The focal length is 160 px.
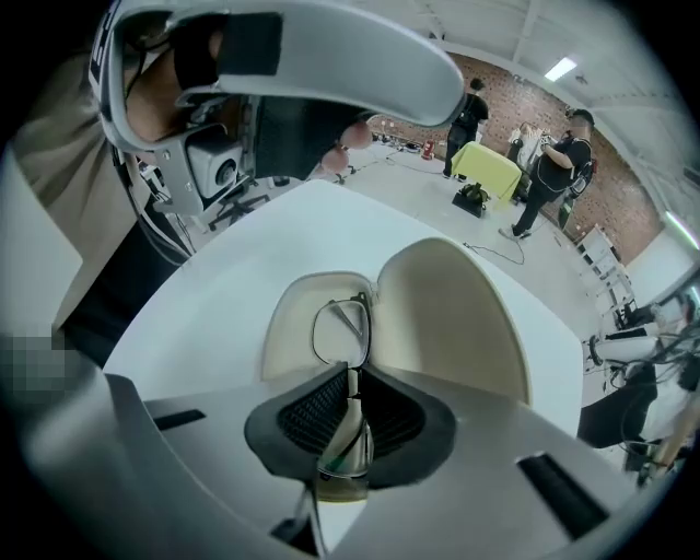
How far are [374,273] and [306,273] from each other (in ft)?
0.240

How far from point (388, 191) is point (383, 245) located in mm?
2029

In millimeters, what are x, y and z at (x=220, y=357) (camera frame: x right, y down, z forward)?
(-123, 68, 123)

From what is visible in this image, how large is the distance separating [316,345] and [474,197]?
104.72 inches

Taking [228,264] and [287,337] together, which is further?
[228,264]

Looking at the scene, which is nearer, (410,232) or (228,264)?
(228,264)

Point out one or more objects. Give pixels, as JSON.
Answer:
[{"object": "raised lid", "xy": [453, 318]}, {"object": "glasses", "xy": [341, 327]}]

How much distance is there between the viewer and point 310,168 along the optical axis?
9.2 centimetres

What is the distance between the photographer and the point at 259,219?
0.721 feet

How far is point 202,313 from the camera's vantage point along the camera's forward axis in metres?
0.142

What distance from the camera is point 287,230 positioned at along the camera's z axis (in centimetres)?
20.9

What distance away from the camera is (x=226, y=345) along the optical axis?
129 millimetres

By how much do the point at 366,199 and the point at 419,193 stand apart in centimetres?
215.8

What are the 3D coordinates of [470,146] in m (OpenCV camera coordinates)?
(1.222, -1.438, 1.209)

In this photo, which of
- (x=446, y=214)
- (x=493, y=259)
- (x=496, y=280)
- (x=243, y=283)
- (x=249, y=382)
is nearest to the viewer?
(x=249, y=382)

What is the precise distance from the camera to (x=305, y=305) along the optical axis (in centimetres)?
15.4

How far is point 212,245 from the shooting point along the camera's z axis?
190mm

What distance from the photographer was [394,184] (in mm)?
2002
